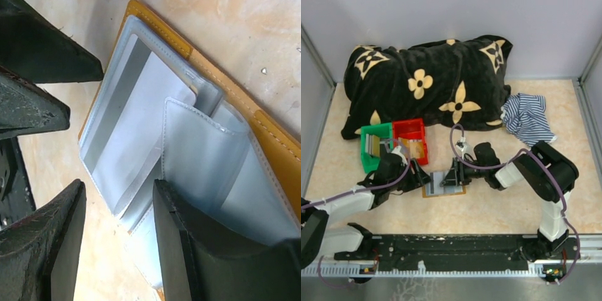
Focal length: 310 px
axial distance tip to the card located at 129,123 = 0.030 m
